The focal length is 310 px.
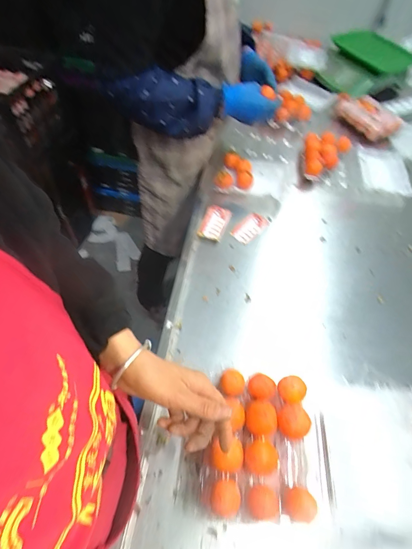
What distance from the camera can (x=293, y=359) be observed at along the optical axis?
0.592 meters

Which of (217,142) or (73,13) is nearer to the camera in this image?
(217,142)

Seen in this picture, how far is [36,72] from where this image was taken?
112.4 centimetres

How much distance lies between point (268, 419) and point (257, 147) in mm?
721

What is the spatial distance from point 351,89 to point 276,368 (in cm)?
109.2

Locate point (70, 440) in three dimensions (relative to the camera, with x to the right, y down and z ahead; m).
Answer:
(-0.094, 0.114, 0.216)

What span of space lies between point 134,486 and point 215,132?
0.729m

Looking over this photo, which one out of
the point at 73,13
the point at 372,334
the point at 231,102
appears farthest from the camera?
the point at 73,13

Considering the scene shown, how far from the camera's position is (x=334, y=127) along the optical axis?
1039 millimetres

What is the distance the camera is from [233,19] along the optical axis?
63.2 cm

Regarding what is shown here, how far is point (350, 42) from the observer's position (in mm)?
1031

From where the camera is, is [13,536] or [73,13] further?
[73,13]

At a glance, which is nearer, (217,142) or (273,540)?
(273,540)

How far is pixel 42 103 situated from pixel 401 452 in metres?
1.366

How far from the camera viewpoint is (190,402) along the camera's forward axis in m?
0.340

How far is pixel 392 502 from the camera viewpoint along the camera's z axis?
0.434 m

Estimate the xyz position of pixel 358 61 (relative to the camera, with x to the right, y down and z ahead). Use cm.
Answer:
(50.6, -70.5, 103.9)

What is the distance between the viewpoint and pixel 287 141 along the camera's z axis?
2.910 feet

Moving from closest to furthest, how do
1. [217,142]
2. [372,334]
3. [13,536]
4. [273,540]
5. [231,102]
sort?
[13,536] → [273,540] → [372,334] → [231,102] → [217,142]

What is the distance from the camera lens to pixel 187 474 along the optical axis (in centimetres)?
47.0

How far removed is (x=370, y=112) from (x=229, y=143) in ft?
1.487

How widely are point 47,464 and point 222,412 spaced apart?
19.3cm

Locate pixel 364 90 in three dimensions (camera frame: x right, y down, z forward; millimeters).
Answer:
(570, -665, 1131)
